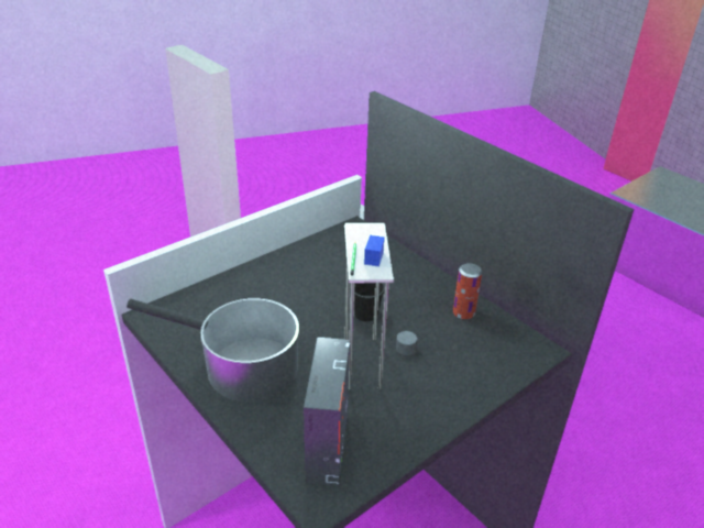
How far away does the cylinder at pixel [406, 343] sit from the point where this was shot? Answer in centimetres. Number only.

149

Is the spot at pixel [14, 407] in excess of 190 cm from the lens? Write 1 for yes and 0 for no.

1

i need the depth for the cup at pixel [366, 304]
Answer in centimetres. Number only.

155

